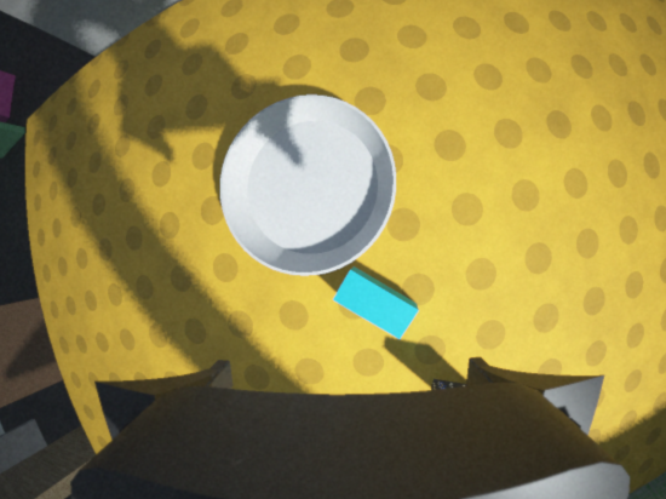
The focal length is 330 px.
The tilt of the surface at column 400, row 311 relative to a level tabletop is 0°.
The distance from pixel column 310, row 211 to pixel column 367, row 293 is 82 millimetres.
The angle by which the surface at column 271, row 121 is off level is 60°.
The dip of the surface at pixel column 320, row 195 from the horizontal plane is 0°.
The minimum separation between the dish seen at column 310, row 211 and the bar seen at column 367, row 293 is 7 millimetres.
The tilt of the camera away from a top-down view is 11°.
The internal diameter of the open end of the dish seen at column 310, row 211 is 139 millimetres.
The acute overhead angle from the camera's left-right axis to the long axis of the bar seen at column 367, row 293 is 30°.
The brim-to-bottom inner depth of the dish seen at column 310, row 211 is 23 millimetres.
